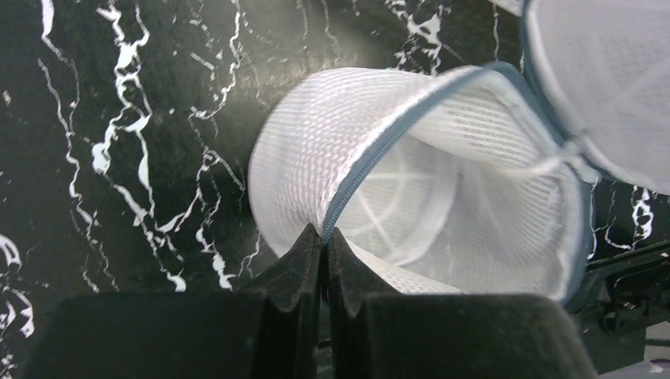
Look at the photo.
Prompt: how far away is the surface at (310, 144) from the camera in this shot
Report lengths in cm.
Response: 14.5 cm

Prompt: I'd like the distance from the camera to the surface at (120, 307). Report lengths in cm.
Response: 3.3 cm

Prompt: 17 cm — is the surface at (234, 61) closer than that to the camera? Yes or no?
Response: No

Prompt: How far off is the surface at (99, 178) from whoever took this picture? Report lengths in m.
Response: 0.235 m

